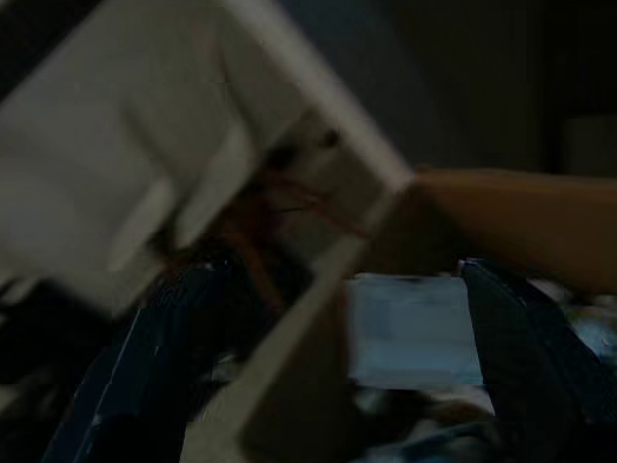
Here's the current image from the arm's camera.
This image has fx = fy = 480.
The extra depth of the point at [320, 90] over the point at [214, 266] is 77.3 cm.
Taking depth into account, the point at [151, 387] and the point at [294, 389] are 37.5 cm apart.
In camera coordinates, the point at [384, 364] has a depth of 37.0 cm.
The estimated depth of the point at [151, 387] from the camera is 6.9 cm.
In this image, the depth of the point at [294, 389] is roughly 42.6 cm.
